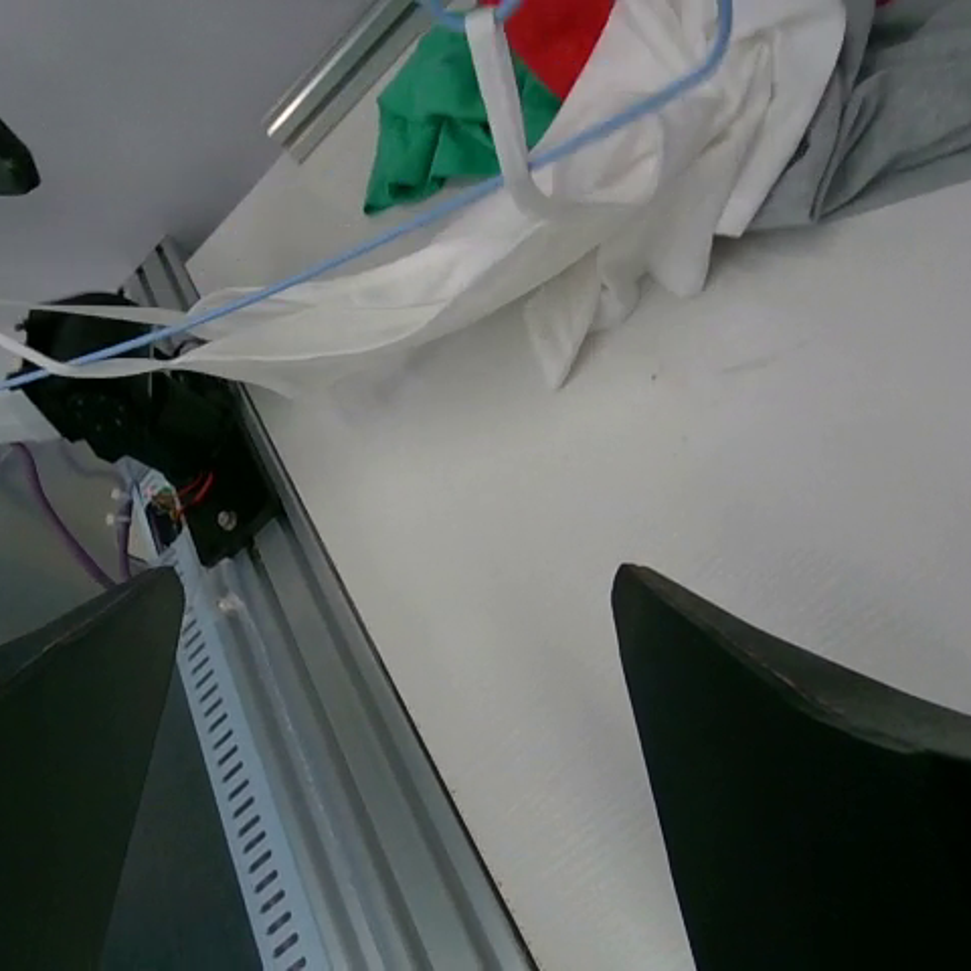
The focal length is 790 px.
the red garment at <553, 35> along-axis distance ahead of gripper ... 36.4 cm
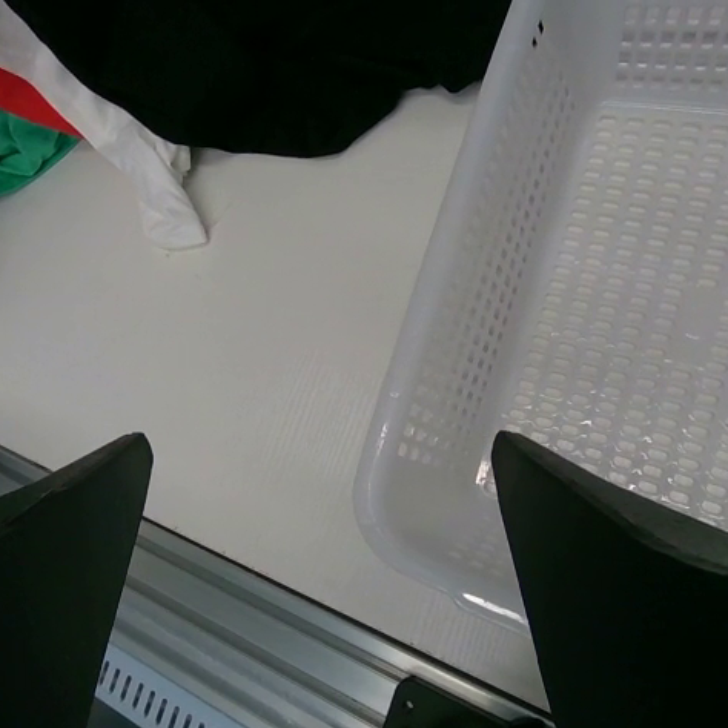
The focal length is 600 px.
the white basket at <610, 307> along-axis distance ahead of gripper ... 18.0 cm
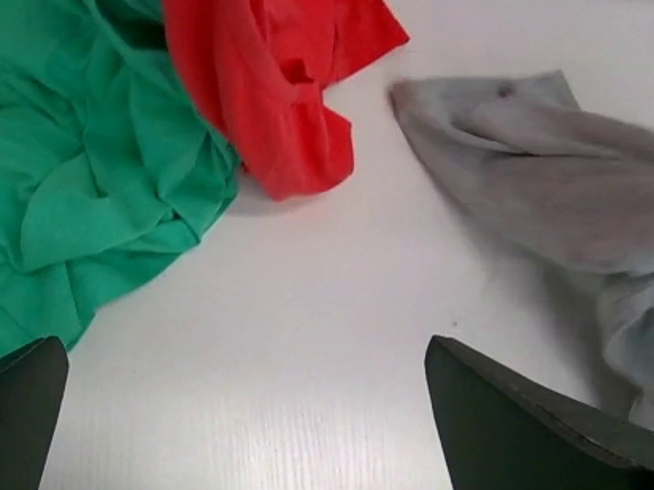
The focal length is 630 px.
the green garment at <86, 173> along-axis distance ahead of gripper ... 20.4 cm
